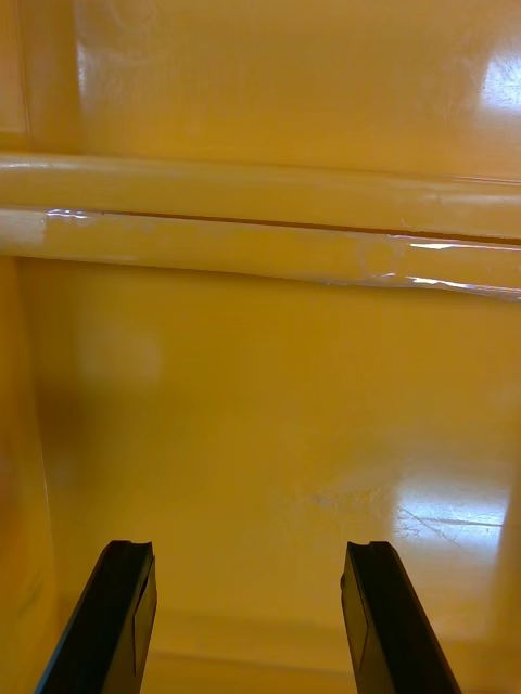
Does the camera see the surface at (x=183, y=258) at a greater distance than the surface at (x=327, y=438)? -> No
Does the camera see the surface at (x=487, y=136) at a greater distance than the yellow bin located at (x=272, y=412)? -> No
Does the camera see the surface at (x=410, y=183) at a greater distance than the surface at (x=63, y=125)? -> No
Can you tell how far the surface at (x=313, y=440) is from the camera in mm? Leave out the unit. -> 223
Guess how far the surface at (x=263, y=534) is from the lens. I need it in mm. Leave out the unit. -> 245
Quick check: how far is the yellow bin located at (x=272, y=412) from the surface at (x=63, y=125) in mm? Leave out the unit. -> 162
